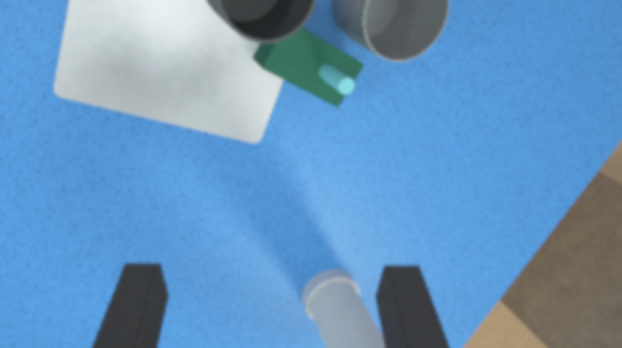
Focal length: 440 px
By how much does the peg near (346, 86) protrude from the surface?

Approx. 0.054 m.

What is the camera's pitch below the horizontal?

Approx. 55°.

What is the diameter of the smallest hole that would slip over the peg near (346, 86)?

Approx. 0.017 m.

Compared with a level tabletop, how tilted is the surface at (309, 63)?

Approx. 1°.

